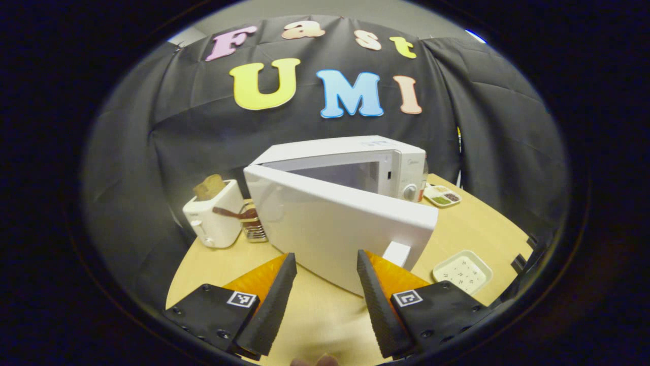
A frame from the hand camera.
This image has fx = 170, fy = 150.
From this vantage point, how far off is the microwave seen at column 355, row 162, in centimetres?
Approx. 37.9 cm.
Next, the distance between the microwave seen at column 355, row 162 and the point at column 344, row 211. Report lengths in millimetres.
Approx. 225 mm.
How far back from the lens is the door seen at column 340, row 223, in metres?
Approx. 0.193 m.
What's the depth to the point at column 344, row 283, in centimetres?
Approx. 26.3 cm.
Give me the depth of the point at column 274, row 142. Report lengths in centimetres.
Approx. 74.2 cm.
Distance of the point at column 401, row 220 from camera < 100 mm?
No.
